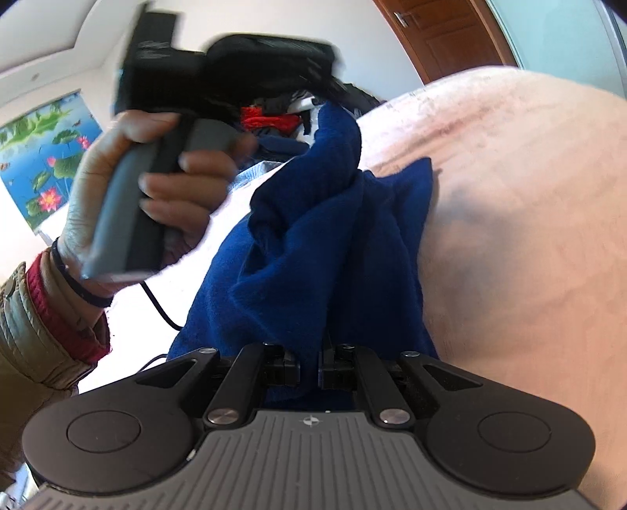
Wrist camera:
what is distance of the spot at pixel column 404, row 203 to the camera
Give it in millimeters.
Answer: 214 mm or so.
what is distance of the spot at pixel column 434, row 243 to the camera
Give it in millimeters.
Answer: 179 mm or so.
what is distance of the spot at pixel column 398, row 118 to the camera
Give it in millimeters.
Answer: 479 mm or so.
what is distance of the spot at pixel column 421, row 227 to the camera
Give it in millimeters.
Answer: 189 mm or so.
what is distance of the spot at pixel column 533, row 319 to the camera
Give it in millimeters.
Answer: 99 mm or so.
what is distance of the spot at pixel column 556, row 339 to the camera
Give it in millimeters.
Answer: 84 mm or so.
